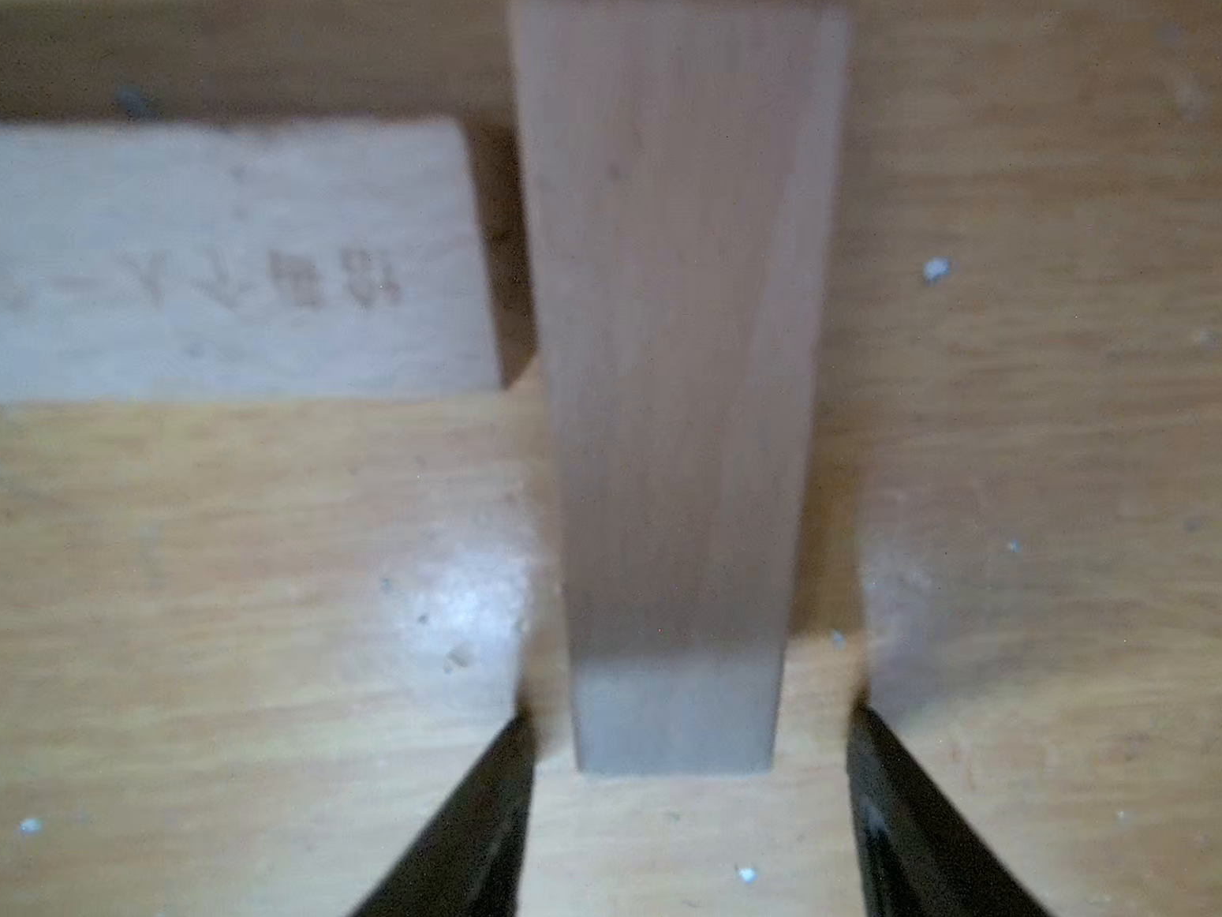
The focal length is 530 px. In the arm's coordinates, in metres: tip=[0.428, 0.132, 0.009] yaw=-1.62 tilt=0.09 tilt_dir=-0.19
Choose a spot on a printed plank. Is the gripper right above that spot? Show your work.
Printed plank: at (190, 257)
Where the gripper would land: (676, 745)
Error right in the picture ≈ -0.047 m
Error up in the picture ≈ 0.079 m
Picture right, in the arm's axes = (cos(yaw), sin(yaw)) = (cos(-1.62), sin(-1.62)) = (-0.049, -0.999)
Picture up, in the arm's axes = (-sin(yaw), cos(yaw)) = (0.999, -0.049)
Move = error right × picture right + error up × picture up = -0.047 × (-0.049, -0.999) + 0.079 × (0.999, -0.049) = (0.081, 0.043) m
Target = tip + move = (0.428, 0.132) + (0.081, 0.043) = (0.509, 0.175) m
Length of the move = √(0.081² + 0.043²) = 0.092 m
Lined up (within 0.02 m)? 0.092 ≥ 0.02, so no
